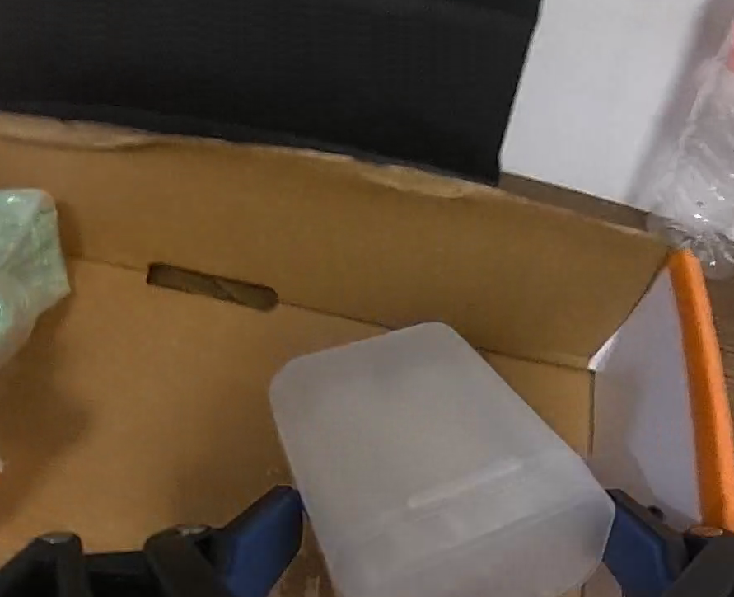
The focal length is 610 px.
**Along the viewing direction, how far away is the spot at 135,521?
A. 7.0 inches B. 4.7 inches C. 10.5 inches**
A. 7.0 inches

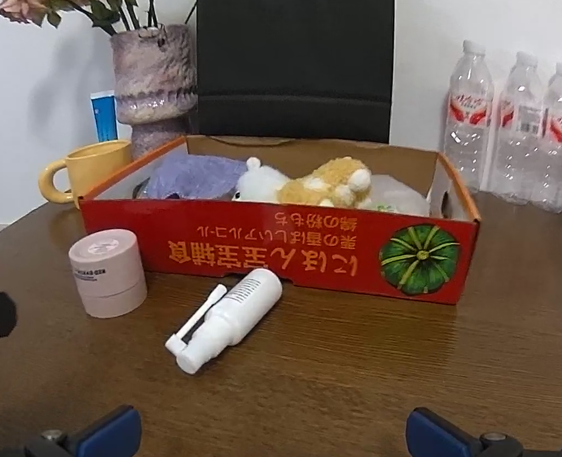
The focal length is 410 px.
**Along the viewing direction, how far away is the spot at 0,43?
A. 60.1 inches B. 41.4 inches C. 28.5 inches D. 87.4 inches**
C. 28.5 inches

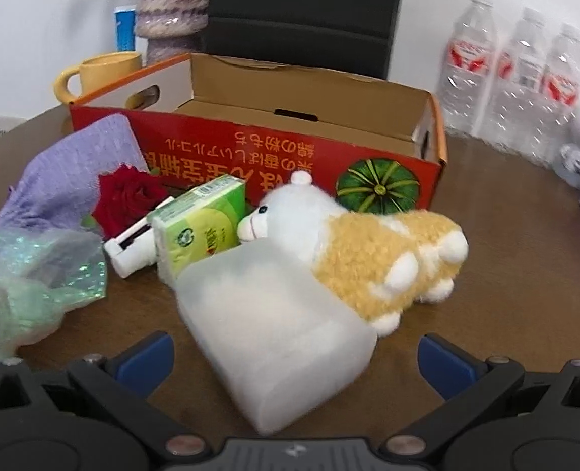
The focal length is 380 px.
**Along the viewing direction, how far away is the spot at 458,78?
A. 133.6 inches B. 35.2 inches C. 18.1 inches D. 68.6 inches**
C. 18.1 inches

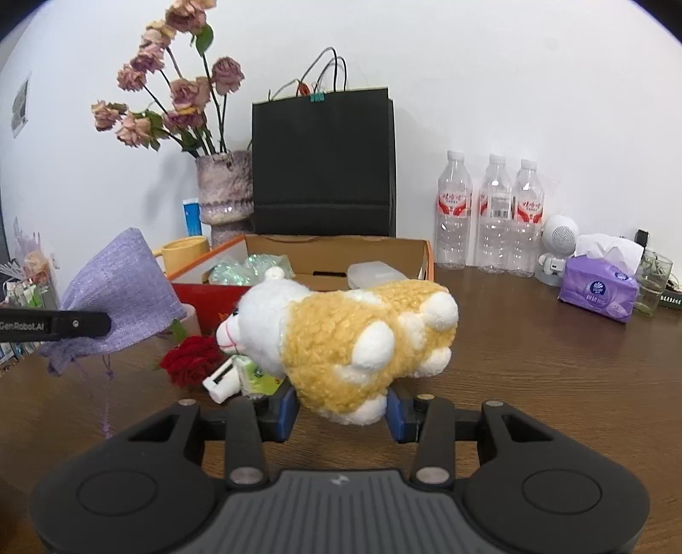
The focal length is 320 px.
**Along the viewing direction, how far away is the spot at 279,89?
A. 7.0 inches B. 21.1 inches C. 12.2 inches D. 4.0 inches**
B. 21.1 inches

